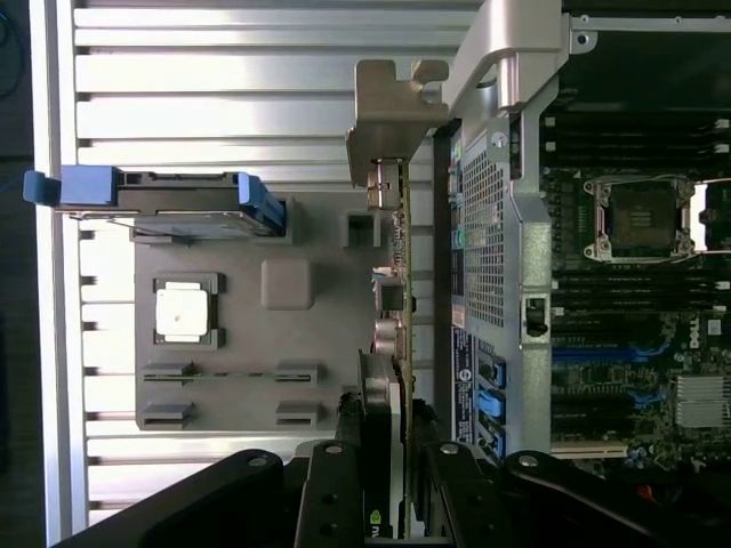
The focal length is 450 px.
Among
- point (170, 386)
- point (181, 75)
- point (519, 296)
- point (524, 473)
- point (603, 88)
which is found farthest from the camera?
point (181, 75)

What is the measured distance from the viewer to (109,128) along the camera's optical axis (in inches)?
15.47

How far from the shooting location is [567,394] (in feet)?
1.276

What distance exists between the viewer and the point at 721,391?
38.8cm

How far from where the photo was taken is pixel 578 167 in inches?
15.09

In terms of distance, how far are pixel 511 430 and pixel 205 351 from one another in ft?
0.861

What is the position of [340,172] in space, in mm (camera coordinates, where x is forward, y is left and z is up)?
(398, 21, 94)

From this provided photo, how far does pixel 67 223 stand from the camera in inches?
15.38

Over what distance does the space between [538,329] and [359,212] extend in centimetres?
17.4

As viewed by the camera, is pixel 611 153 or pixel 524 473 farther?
pixel 611 153

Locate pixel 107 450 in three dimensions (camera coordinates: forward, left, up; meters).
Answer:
(0.399, 0.230, -0.154)

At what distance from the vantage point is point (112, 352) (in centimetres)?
39.7

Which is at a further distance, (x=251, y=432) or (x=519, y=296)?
(x=251, y=432)

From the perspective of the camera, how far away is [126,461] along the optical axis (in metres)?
0.400

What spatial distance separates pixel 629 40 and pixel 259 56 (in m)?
0.288

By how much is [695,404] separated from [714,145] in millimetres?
223

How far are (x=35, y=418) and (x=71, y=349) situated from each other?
4.403ft

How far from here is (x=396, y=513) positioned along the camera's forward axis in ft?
0.432

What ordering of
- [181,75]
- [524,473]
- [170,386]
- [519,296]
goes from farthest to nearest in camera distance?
[181,75] > [170,386] > [519,296] > [524,473]

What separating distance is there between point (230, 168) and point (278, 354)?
0.555ft

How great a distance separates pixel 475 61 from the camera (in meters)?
0.255

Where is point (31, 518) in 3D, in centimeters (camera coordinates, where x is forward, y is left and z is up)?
(141.8, 106.1, -76.4)

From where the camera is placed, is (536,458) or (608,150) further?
(608,150)
